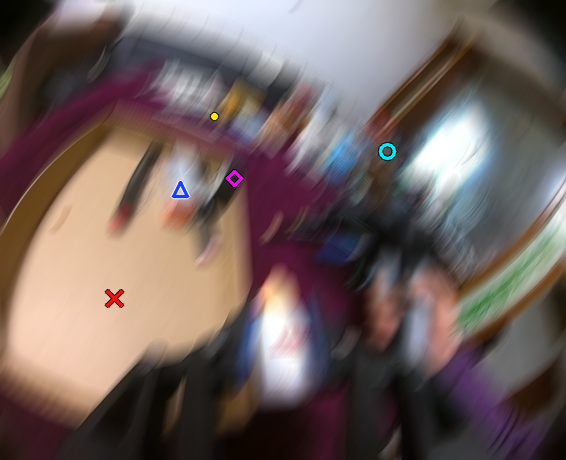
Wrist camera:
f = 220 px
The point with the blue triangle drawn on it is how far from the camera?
7.7 inches
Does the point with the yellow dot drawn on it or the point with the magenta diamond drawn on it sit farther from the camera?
The point with the yellow dot drawn on it
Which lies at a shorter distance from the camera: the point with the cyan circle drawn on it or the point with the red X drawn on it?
The point with the red X drawn on it
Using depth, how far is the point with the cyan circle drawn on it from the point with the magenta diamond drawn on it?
55.4 inches
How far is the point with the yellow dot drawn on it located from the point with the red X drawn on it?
16.4 inches
